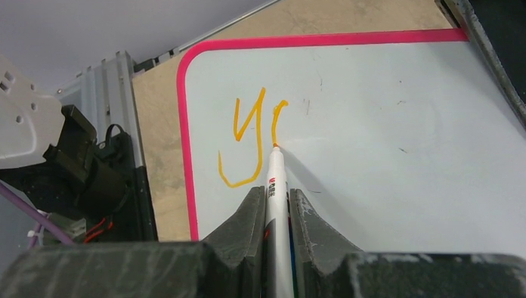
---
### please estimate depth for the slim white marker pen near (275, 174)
15.1 centimetres

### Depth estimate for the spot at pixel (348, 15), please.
47.9 centimetres

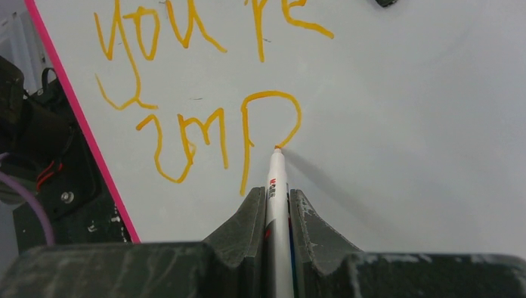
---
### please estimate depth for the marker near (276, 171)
15.3 centimetres

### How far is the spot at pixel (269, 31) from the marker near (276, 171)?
6.7 centimetres

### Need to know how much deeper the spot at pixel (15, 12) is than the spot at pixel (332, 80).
40.1 centimetres

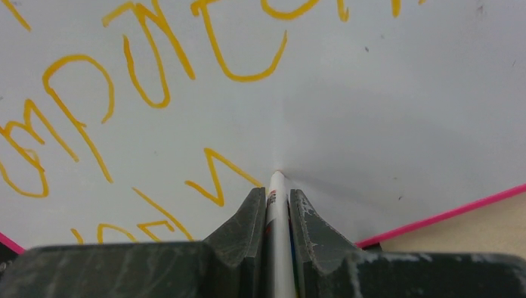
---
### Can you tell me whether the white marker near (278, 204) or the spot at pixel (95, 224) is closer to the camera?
the white marker near (278, 204)

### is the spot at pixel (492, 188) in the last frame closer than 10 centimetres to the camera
no

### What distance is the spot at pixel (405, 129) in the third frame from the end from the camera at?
16.2 centimetres

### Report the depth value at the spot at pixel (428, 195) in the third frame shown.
20.1 centimetres

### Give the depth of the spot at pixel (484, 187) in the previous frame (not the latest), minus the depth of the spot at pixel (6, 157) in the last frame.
-4.8 centimetres

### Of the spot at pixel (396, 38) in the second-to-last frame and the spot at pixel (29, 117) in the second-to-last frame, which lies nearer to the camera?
the spot at pixel (396, 38) in the second-to-last frame

